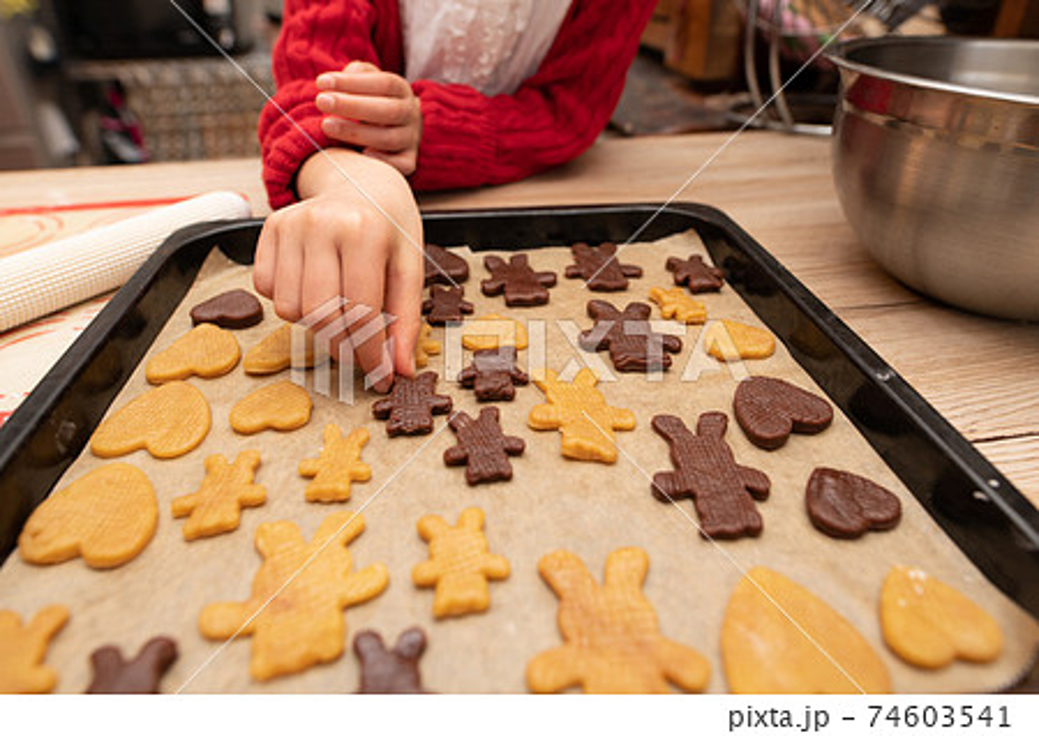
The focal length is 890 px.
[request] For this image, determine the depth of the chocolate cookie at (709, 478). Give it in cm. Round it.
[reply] The camera is 37 cm from the chocolate cookie at (709, 478).
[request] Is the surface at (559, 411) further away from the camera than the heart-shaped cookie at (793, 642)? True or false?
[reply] true
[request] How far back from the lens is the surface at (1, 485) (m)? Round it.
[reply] Roughly 0.33 m from the viewpoint.
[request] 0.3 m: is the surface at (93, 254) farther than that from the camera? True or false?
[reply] true
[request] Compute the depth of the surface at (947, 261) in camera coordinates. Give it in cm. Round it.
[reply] The depth is 42 cm.
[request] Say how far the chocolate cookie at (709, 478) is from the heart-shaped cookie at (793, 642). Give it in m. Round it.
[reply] That's roughly 0.08 m.
